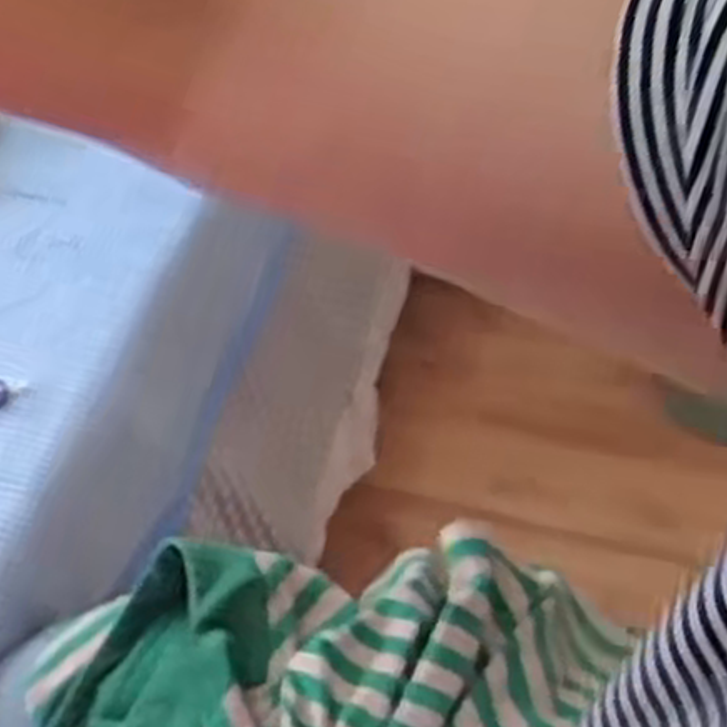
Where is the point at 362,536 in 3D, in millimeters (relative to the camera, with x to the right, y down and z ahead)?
(-4, 164, 1278)

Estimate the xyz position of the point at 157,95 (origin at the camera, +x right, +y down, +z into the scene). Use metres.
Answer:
(-0.049, -0.064, 0.299)

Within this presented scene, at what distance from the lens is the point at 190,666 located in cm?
55.7

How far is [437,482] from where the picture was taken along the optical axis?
1286 millimetres

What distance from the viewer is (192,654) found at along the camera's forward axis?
0.56 m

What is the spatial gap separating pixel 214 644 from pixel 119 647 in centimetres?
6.1

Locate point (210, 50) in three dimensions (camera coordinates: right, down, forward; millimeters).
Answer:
(-35, -73, 290)

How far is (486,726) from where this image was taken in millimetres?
556

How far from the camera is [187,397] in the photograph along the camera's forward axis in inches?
33.84

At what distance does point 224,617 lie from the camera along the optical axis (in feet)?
1.92

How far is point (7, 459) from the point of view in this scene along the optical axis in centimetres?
70.3

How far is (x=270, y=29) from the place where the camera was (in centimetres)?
28.7

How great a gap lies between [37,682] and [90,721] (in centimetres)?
3.5

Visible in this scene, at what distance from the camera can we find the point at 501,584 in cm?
59.4
